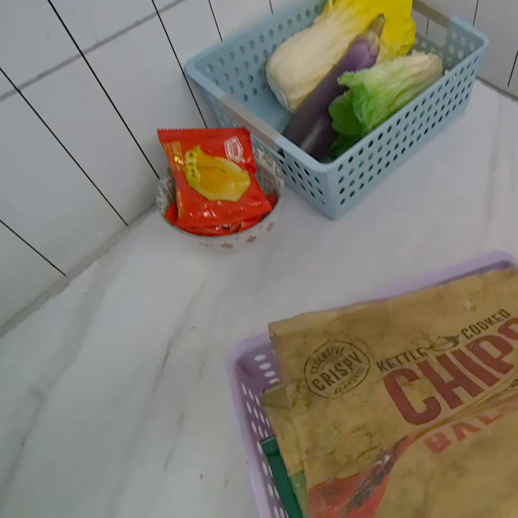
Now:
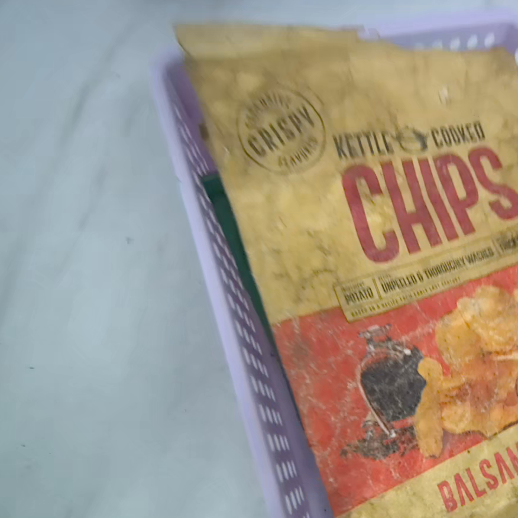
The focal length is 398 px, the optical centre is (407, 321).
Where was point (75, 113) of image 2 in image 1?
[161, 367]
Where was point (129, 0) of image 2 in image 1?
[202, 263]
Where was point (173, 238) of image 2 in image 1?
[236, 468]
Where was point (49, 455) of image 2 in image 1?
out of view
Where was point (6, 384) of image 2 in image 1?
out of view
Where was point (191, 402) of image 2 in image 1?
out of view
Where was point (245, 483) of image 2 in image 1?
out of view
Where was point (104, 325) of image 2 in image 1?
out of view
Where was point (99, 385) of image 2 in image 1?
out of view
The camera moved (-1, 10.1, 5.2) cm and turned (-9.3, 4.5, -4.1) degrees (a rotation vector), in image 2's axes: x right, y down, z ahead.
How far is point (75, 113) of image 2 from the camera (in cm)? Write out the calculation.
Match in image 1: (161, 367)
Lens distortion: small, but non-square pixels can throw off triangulation
Depth ≈ 27.4 cm
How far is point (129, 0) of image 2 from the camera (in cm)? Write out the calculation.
Match in image 1: (202, 263)
Lens distortion: small, but non-square pixels can throw off triangulation
Depth ≈ 30.3 cm
